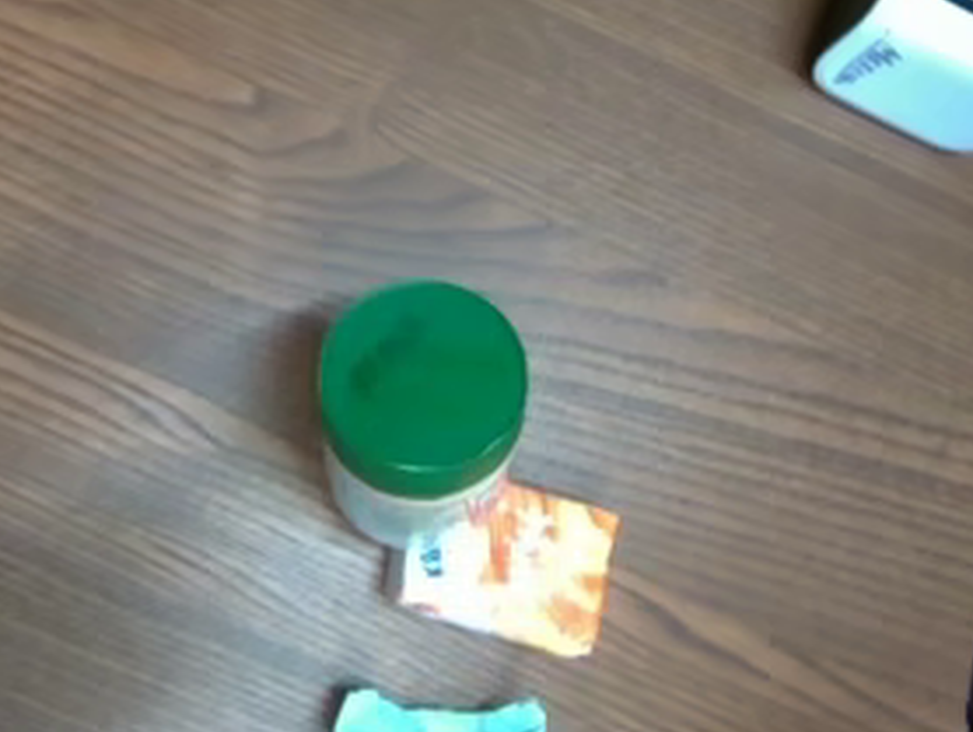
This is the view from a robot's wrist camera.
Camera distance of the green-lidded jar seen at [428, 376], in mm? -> 353
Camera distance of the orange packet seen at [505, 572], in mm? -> 405
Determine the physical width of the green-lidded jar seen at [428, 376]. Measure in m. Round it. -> 0.06
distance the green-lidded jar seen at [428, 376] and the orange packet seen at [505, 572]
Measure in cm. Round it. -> 10
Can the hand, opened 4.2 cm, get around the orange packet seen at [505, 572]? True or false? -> False
